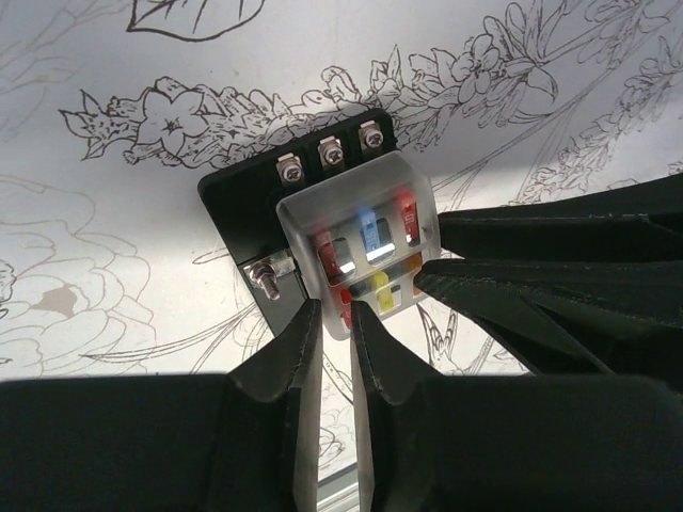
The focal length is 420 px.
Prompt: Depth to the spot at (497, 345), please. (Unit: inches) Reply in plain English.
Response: That's 11.5 inches.

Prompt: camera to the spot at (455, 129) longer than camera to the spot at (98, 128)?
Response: Yes

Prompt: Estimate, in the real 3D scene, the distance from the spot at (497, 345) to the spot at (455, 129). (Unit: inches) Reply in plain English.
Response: Around 7.1 inches, point to point.

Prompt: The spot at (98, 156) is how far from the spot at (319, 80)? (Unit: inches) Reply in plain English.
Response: My estimate is 2.7 inches.

